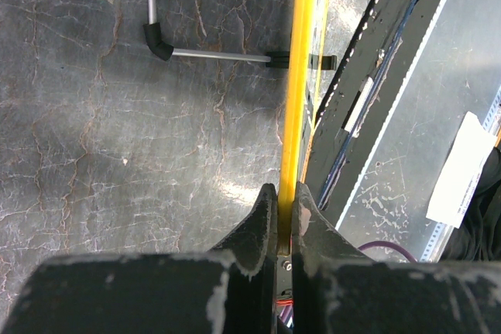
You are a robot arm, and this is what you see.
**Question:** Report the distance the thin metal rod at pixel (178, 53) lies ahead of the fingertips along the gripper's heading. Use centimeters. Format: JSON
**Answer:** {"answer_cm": 12.4}

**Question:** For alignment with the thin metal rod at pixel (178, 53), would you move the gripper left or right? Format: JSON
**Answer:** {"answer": "left"}

